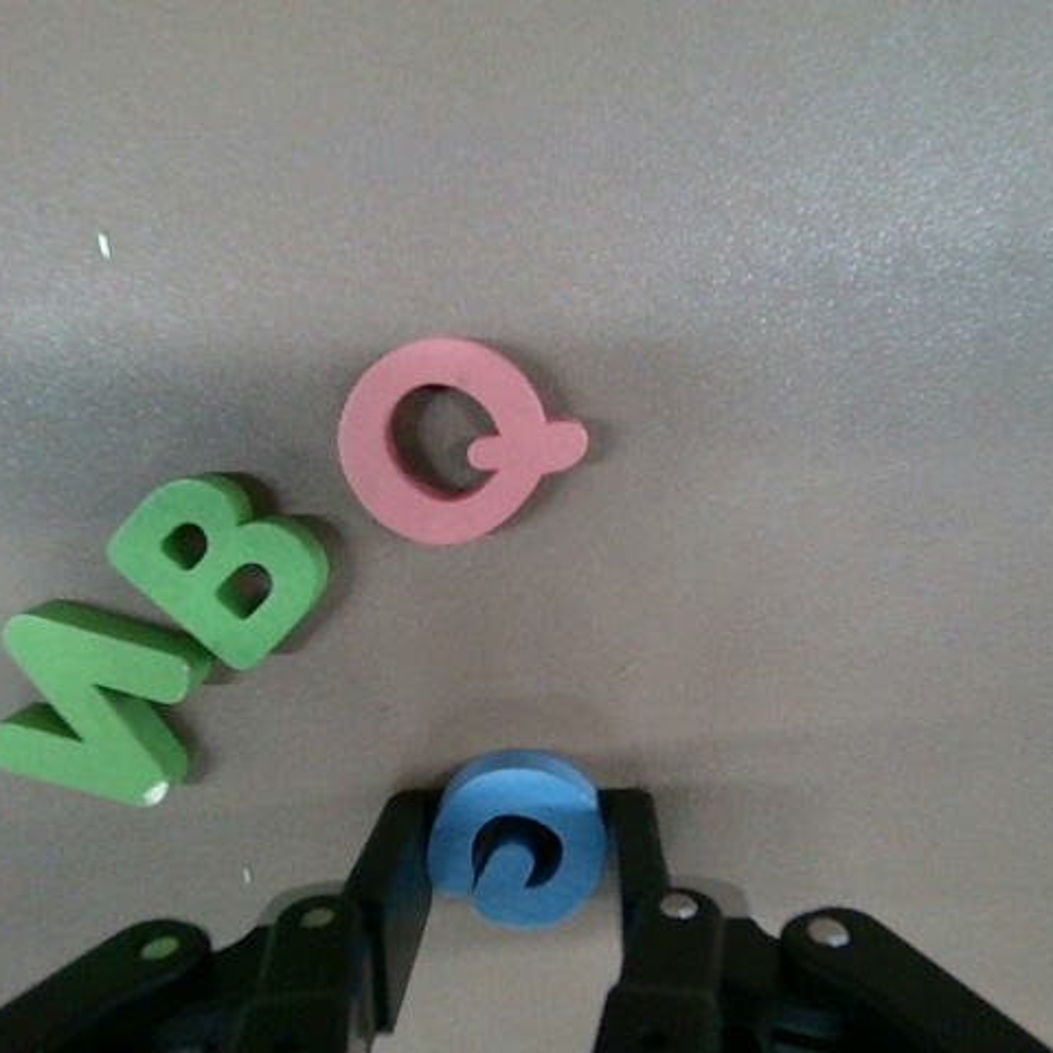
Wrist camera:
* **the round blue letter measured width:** 0.031 m.
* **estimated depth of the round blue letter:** 0.148 m.
